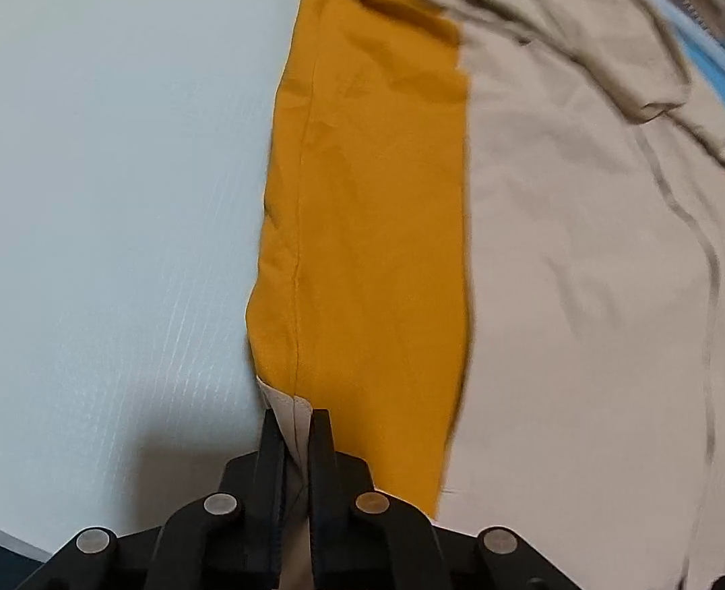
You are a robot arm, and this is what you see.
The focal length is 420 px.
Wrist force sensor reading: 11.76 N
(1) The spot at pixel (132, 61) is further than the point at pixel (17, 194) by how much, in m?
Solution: The spot at pixel (132, 61) is 0.041m farther back.
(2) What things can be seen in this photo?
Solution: Beige and mustard fabric, black gripper, pale blue surface
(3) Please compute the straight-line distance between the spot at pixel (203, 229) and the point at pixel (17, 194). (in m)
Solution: They're about 0.104m apart.
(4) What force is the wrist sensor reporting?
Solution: The wrist force sensor reports 11.76 N.
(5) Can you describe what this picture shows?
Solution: A black gripper is closed on the edge of a beige and mustard-yellow piece of fabric lying on a pale blue surface.
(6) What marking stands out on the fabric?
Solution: A wide mustard-yellow band
